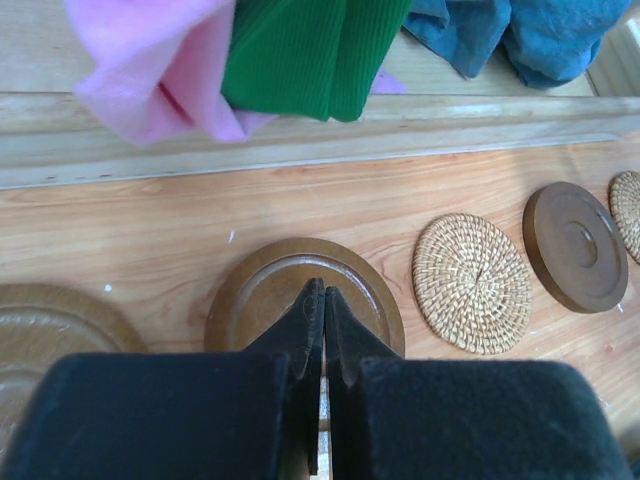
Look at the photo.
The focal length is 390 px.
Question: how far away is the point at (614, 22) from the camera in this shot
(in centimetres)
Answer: The point at (614, 22) sits about 27.3 cm away.

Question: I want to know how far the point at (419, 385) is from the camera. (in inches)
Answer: 1.3 in.

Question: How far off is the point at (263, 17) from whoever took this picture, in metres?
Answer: It's 0.103 m away.

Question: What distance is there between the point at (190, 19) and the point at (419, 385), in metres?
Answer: approx 0.093 m

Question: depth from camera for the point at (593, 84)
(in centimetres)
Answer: 40.2 cm from the camera.

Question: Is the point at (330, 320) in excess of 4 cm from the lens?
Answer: yes

